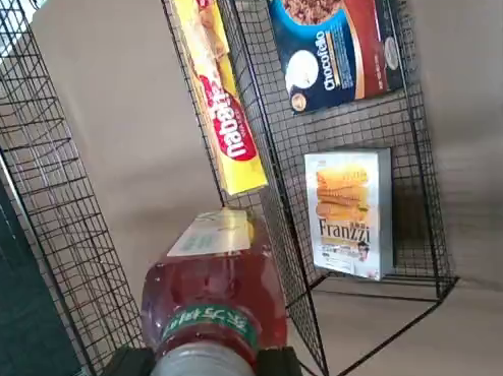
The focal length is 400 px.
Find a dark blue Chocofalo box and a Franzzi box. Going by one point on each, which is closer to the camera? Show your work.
Dark blue Chocofalo box: pixel (332, 46), depth ≈ 41.0 cm
Franzzi box: pixel (349, 211), depth ≈ 48.3 cm
Compare the depths: 41.0 < 48.3
Closer: dark blue Chocofalo box
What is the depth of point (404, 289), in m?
0.52
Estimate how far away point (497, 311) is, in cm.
45.4
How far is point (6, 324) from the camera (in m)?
1.62
